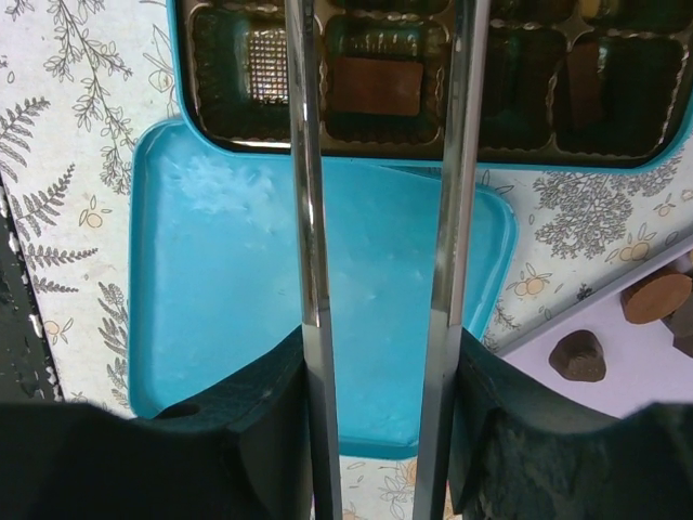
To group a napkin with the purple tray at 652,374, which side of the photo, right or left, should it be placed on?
right
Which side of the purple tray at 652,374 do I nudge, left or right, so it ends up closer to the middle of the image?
right
